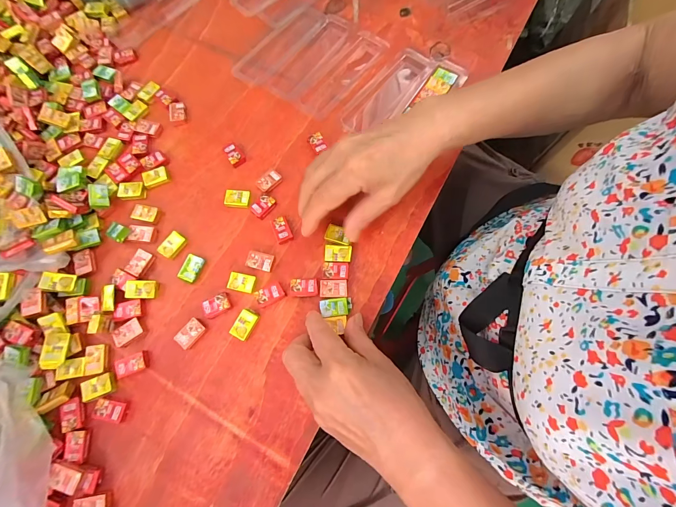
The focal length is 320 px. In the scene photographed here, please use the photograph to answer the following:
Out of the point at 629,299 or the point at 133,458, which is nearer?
the point at 629,299

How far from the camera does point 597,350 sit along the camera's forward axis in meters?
0.181

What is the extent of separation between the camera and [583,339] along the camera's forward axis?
0.626ft

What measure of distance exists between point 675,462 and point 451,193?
36.2 centimetres

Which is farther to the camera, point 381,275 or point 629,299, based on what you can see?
point 381,275

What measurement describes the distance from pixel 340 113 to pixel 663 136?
0.276m

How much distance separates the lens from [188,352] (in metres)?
0.294

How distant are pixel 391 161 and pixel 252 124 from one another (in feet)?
0.639

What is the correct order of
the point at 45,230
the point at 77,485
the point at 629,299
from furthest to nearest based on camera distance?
the point at 45,230
the point at 77,485
the point at 629,299

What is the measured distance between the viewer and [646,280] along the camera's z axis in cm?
17.5

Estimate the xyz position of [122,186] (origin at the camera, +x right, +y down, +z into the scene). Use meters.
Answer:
(-0.229, -0.071, 0.335)

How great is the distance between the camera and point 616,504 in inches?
6.54

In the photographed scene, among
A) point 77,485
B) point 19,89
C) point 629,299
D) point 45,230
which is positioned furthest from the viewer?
point 19,89

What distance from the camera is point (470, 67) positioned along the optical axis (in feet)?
1.236

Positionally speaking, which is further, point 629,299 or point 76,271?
point 76,271

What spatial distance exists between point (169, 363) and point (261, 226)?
15.4cm

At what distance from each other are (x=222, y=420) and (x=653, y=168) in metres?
0.365

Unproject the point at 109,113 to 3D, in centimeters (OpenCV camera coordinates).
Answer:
(-26.3, -16.1, 36.2)

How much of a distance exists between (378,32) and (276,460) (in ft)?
1.586

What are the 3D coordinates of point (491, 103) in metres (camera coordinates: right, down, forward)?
(0.128, -0.125, 0.262)

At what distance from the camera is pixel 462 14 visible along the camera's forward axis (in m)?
0.397

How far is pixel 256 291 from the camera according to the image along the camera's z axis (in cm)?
30.4

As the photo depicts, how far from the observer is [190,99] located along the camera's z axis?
37.2 centimetres
